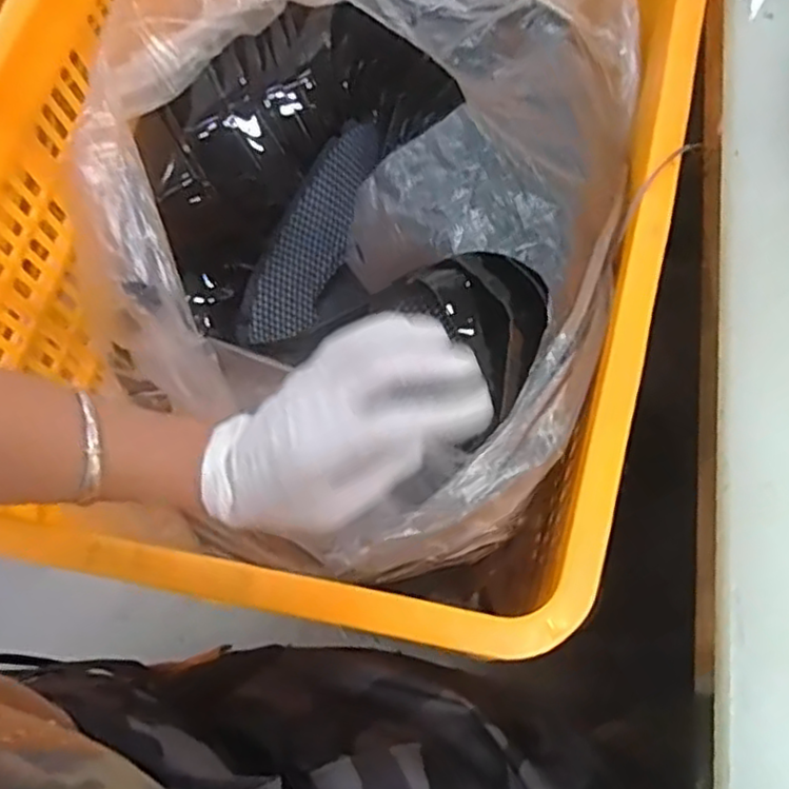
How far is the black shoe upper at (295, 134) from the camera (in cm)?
57.1
